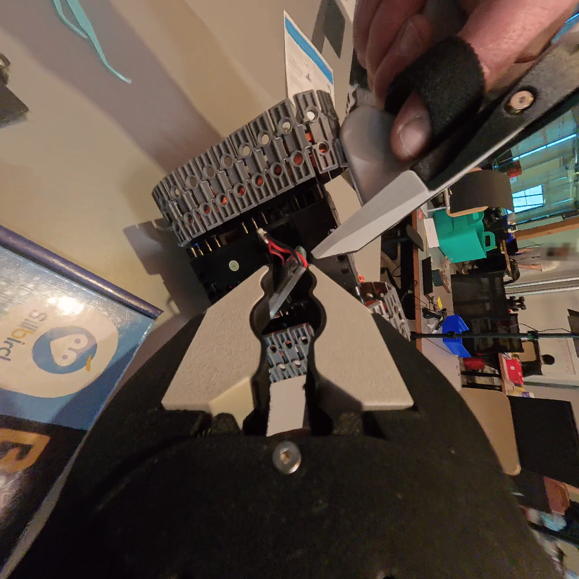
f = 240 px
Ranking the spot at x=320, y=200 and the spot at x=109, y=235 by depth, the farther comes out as the spot at x=109, y=235.
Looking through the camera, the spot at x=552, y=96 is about 84 millimetres away.
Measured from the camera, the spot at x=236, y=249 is 159 millimetres away.
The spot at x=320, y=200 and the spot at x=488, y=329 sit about 3721 millimetres from each other.
